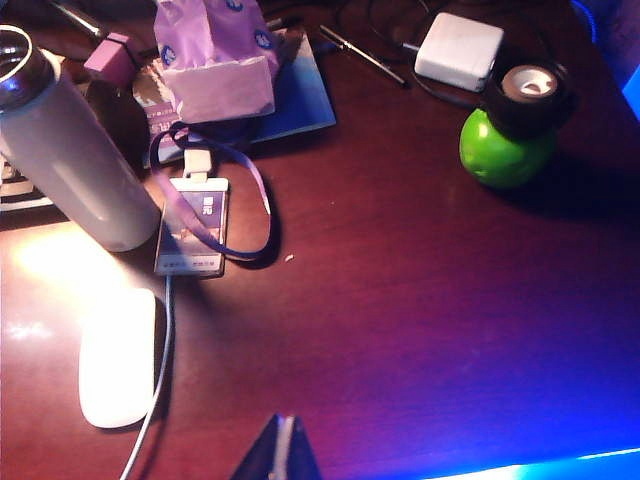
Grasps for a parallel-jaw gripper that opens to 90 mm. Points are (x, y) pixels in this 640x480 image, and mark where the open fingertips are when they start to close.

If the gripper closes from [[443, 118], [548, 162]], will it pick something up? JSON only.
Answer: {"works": false, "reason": "slips"}

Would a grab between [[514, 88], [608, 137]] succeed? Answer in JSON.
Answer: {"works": false, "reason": "finger_hits_object"}

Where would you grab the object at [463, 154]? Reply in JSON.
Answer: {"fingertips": [[469, 97], [575, 133]]}

